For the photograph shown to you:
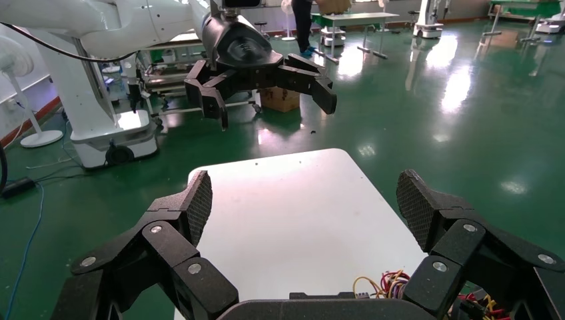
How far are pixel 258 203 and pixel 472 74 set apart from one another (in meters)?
4.459

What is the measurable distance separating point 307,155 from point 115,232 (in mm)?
1354

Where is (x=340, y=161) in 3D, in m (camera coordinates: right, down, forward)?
(0.199, -0.004, 1.037)

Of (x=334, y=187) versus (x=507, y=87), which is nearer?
(x=334, y=187)

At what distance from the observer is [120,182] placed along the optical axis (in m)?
2.144

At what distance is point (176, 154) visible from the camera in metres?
2.462

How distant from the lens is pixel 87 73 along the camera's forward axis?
6.414ft

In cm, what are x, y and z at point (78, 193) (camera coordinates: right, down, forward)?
(-146.3, 22.0, 204.8)

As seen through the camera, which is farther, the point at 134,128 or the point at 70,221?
the point at 134,128

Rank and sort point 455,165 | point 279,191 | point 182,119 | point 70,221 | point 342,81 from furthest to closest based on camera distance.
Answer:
point 342,81 > point 182,119 > point 455,165 > point 70,221 > point 279,191

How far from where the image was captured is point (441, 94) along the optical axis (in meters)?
3.453

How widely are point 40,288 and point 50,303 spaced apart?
0.455 feet

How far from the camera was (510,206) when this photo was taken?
1.795m

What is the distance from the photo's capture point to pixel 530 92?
3.440m

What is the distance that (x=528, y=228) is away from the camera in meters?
1.646

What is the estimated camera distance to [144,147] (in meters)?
2.357

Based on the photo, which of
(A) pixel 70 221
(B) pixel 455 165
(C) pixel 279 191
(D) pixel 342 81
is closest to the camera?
(C) pixel 279 191

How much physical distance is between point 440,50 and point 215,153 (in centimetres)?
489.6

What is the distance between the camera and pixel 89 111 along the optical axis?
2087mm

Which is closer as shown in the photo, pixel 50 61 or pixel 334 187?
pixel 334 187

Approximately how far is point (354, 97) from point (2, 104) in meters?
3.570

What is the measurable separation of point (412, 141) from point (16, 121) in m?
3.803

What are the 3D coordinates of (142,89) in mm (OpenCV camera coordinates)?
(-1070, -553, 2170)
